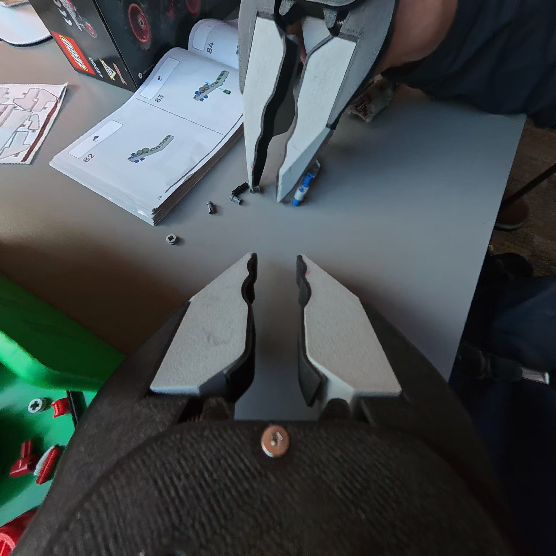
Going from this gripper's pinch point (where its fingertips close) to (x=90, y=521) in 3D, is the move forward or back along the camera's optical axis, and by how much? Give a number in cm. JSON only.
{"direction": "back", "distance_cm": 11.3}

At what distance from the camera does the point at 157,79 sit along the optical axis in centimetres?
24.5

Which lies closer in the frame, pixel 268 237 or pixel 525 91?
pixel 268 237

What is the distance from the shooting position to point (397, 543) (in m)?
0.04

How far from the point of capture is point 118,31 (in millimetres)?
210

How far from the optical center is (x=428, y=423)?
2.22 inches

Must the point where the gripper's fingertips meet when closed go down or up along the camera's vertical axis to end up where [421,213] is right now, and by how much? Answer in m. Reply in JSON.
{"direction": "up", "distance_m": 0.039}

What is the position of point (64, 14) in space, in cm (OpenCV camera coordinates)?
(-19.1, -23.5, 20.9)

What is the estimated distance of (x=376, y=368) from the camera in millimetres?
69

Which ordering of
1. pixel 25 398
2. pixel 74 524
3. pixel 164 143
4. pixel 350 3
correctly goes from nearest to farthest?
pixel 74 524 < pixel 350 3 < pixel 25 398 < pixel 164 143

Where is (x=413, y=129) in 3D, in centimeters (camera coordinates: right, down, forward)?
(13.7, -15.0, 23.4)

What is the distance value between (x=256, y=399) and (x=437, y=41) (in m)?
0.28

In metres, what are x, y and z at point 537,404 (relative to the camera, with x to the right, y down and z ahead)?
(0.174, 0.085, 0.156)

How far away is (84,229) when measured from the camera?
188 mm

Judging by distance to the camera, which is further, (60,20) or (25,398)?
(60,20)

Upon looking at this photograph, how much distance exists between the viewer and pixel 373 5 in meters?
0.12

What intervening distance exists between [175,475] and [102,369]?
0.07 m

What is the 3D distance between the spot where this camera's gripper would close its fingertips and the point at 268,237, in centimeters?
3.9

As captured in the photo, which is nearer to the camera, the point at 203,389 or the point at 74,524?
the point at 74,524

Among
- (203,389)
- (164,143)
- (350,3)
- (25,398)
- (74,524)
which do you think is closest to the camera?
(74,524)

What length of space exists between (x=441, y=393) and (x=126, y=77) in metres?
0.35

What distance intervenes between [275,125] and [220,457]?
216 mm

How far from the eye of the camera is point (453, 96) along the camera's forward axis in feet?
0.83

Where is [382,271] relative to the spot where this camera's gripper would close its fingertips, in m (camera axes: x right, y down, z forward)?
(0.079, 0.010, 0.024)

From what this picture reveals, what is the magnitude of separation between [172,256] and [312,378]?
15.0 cm

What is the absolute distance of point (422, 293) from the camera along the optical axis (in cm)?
17.0

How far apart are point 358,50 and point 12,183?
29.0 cm
